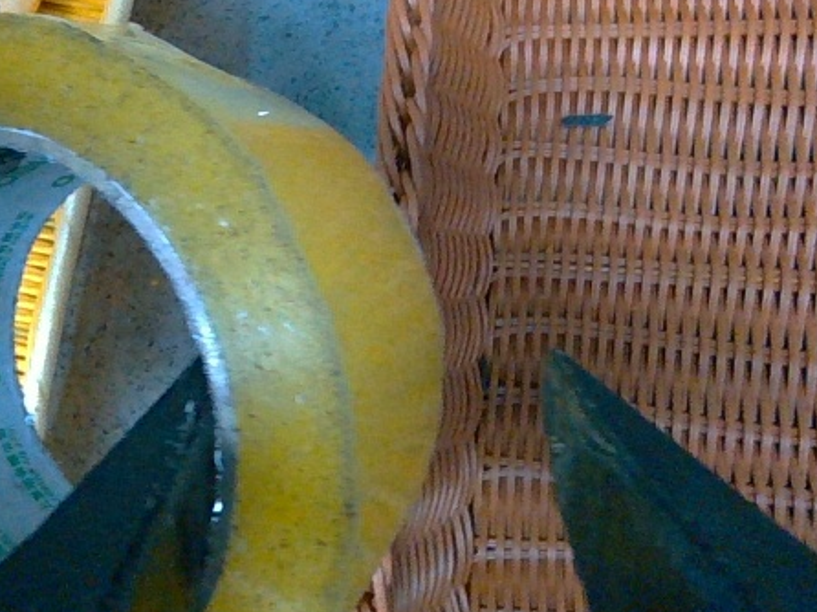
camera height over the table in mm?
It's 269 mm up.
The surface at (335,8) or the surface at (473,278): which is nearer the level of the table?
The surface at (335,8) is lower.
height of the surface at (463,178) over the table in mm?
Its height is 34 mm.
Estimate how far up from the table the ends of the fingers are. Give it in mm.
The tips are 167 mm up.
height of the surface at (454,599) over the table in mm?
It's 16 mm up.
